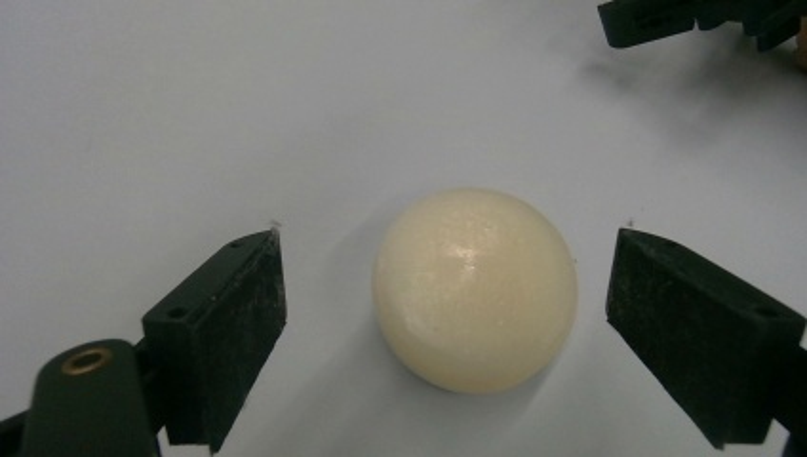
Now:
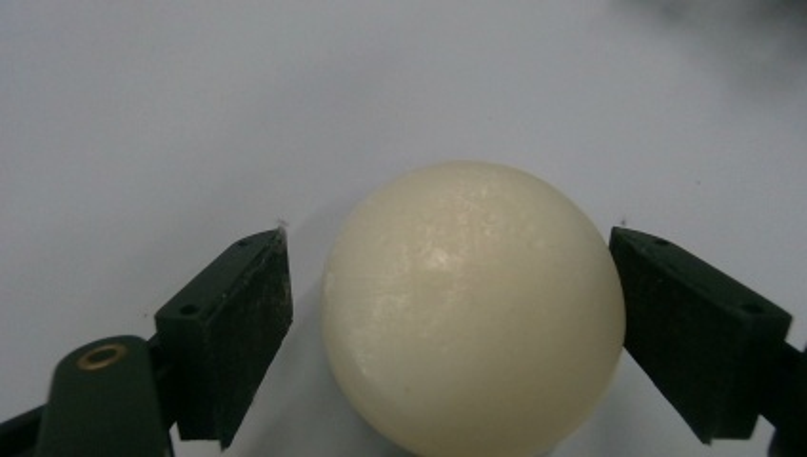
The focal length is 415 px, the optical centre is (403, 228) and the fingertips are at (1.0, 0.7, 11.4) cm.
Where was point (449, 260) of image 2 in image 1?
[462, 250]
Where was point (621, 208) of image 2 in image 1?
[584, 225]
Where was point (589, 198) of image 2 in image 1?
[559, 218]
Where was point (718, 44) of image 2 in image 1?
[659, 106]
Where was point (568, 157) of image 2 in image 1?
[543, 187]
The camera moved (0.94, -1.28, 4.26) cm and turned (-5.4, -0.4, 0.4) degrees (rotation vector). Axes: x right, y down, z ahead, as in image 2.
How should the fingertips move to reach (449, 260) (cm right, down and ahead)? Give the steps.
In image 1: (462, 250)
Lens distortion: small
Corrected for the turn = (462, 250) rotated by (5.4, 0.4, -0.4) degrees = (465, 210)
Disparity in y = 210 − 260 = -50 px
Pixels from centre = 210 − 228 = -18 px
Depth = (focal length × move down − pixels from centre × move ahead) ÷ disparity = (415 × (-1.28) − (-18) × 4.26) ÷ (-50) = (-531.2 − (-76.68)) ÷ (-50) = -454.52 ÷ (-50) = 9.1 cm
Right of the camera = (x − centre x) × depth ÷ focal length = (449 − 403) × 9.1 ÷ 415 = 1.0 cm
Down from the camera = (y − centre y) × depth ÷ focal length = (260 − 228) × 9.1 ÷ 415 = 0.7 cm
Offset = (right, down, depth) − fingertips = (1.0, 0.7, 9.1) − (1.0, 0.7, 11.4) = (0.0, 0.0, -2.3) cm
Would the fingertips close on that exact spot? yes
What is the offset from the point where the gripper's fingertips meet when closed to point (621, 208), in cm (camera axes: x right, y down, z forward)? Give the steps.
In image 1: (584, 225)
Lens distortion: small
Corrected for the turn = (584, 225) rotated by (5.4, 0.4, -0.4) degrees = (588, 184)
Disparity in x = 588 − 621 = -33 px
Pixels from centre = 588 − 403 = 185 px
Depth = (focal length × move right − pixels from centre × move ahead) ÷ disparity = (415 × 0.94 − 185 × 4.26) ÷ (-33) = (390.1 − 788.1) ÷ (-33) = -398 ÷ (-33) = 12.1 cm
Right of the camera = (x − centre x) × depth ÷ focal length = (621 − 403) × 12.1 ÷ 415 = 6.4 cm
Down from the camera = (y − centre y) × depth ÷ focal length = (208 − 228) × 12.1 ÷ 415 = -0.6 cm
Offset = (right, down, depth) − fingertips = (6.4, -0.6, 12.1) − (1.0, 0.7, 11.4) = (5.4, -1.3, 0.7) cm
Would the fingertips close on that exact spot? no
